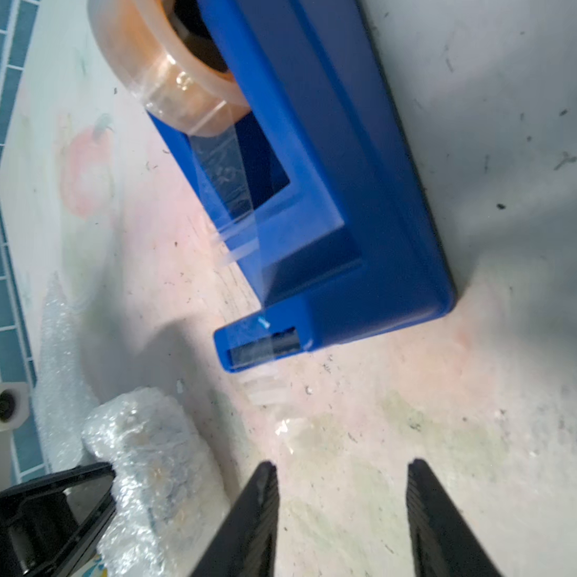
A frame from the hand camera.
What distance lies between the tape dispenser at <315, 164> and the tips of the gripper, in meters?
roughly 0.077 m

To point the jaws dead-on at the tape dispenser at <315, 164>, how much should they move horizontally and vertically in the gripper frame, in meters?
left 0.005 m, up 0.069 m

